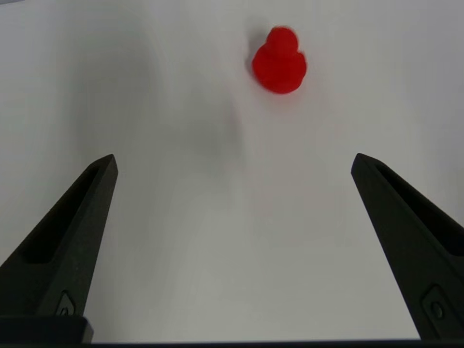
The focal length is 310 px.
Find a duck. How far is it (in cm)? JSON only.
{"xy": [279, 61], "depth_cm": 25.6}
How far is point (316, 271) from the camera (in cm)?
24.9
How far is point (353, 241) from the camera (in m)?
0.26
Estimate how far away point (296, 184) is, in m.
0.27
